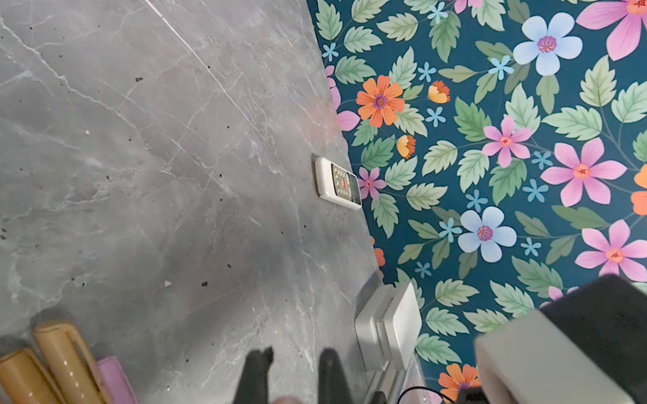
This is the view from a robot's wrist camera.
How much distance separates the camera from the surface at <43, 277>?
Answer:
approx. 19.9 cm
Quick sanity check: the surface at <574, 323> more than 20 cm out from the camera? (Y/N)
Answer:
N
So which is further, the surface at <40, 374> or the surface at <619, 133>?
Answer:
the surface at <619, 133>
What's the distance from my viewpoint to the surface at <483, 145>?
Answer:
approx. 66.2 cm
